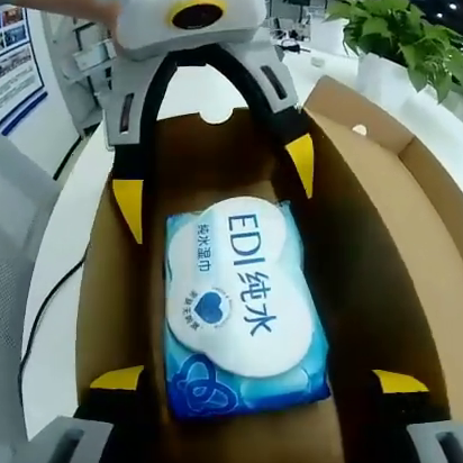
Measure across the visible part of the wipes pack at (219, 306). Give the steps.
Actual size ≈ 7.5 cm
Endpoints: (167, 311), (311, 299)
Size in pixels = √((311 − 167)² + (311 − 299)²) = 144 px
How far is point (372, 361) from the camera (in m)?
0.118
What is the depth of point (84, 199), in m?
0.236
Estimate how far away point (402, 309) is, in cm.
9.8
